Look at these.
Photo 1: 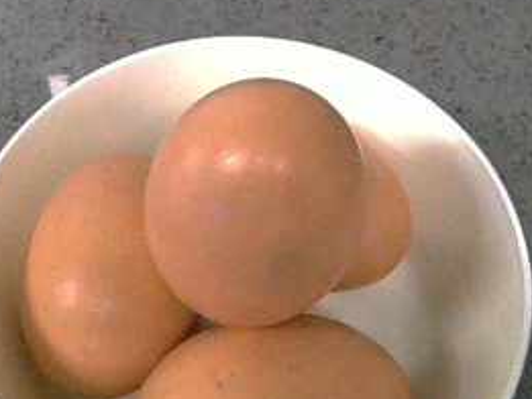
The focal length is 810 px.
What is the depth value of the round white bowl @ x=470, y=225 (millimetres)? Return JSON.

{"value_mm": 184}

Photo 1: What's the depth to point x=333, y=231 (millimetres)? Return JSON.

{"value_mm": 146}

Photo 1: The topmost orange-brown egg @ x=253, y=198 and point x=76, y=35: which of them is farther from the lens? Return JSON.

{"value": "point x=76, y=35"}

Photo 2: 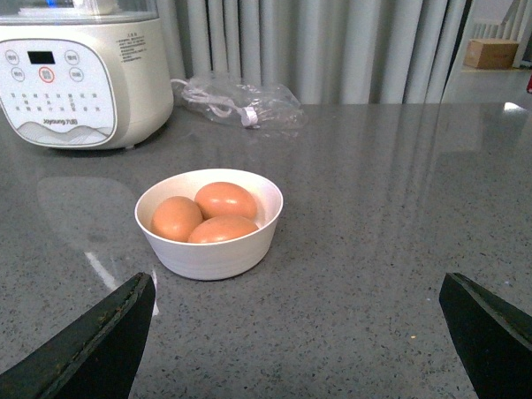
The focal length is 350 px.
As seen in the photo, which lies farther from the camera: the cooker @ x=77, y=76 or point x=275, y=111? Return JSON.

{"value": "point x=275, y=111"}

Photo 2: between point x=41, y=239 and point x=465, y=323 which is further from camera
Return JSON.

{"value": "point x=41, y=239"}

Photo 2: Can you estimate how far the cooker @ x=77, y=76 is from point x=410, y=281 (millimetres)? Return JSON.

{"value_mm": 417}

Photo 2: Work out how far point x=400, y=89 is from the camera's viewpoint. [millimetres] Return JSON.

{"value_mm": 716}

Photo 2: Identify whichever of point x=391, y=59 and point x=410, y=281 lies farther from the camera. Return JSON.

{"value": "point x=391, y=59"}

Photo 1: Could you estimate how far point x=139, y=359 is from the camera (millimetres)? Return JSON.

{"value_mm": 168}

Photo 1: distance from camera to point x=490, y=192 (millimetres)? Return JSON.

{"value_mm": 179}

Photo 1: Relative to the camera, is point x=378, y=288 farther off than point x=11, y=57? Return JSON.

{"value": false}

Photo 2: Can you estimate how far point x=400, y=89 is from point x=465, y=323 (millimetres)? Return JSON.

{"value_mm": 713}

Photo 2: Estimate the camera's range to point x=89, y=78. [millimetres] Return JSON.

{"value_mm": 412}

